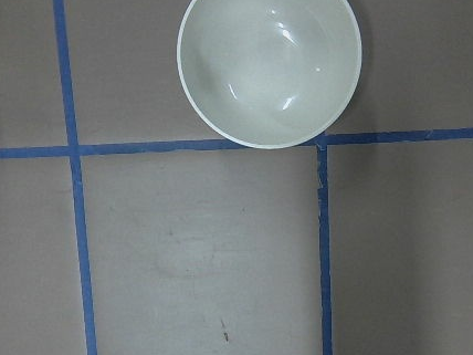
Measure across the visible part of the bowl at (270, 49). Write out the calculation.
Actual size ≈ 15.2 cm
Edges: (177, 53), (360, 53)
Size in the image = 360 - 177 = 183 px
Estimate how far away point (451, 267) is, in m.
0.509
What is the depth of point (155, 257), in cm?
51.1
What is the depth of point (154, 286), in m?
0.516
